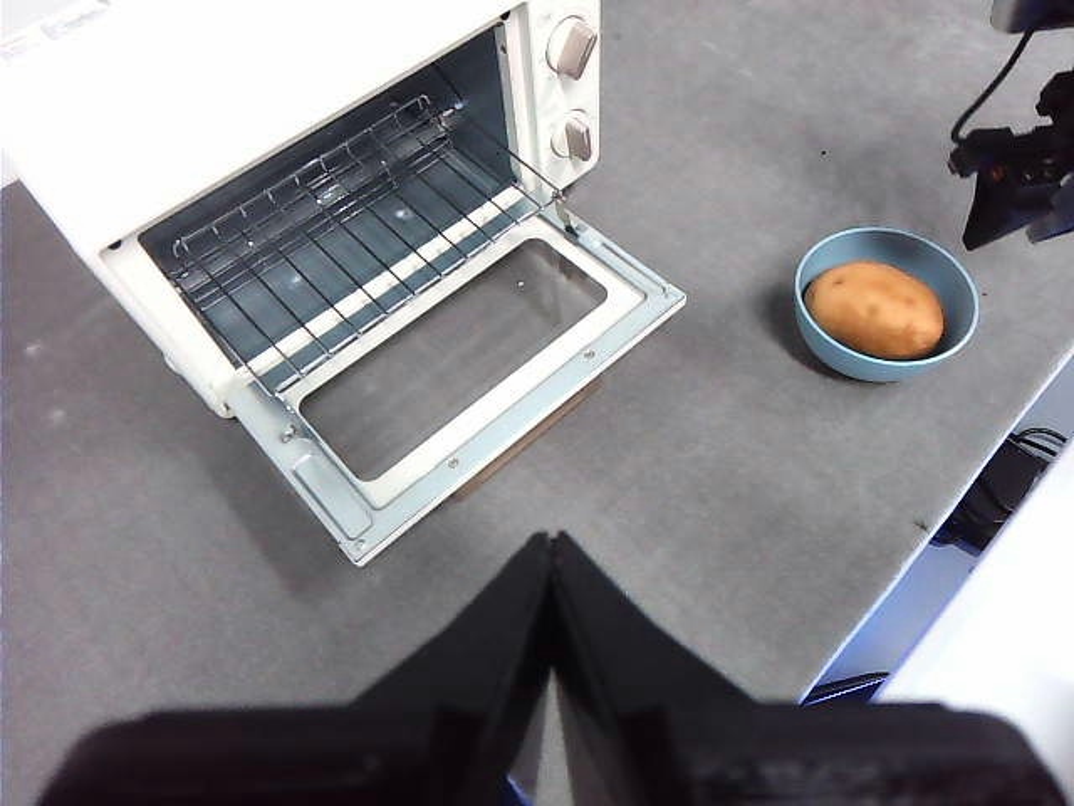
Is the potato's width bigger than 1 inch? Reply YES or NO.
YES.
Estimate the actual length of the potato. Answer in inches. Roughly is fine. Just the number.
4
Find the depth of the oven. Answer in inches. Roughly is fine. Just the number.
25
How much distance lies between the blue bowl at [881, 244] and the oven at [314, 188], point to point? Answer in inches. Roughly is fine. Just the number.
17
